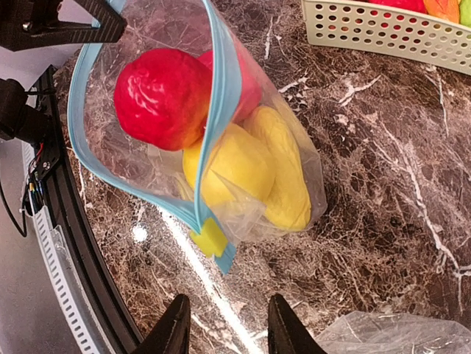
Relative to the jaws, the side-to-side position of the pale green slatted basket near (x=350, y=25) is 13.4 cm to the right.
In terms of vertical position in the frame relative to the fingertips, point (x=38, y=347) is further down.
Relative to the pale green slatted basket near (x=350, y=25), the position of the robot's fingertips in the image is lower.
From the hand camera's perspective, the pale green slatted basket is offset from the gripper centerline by 14.3 cm up.
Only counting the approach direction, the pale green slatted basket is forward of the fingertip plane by 21.1 cm.
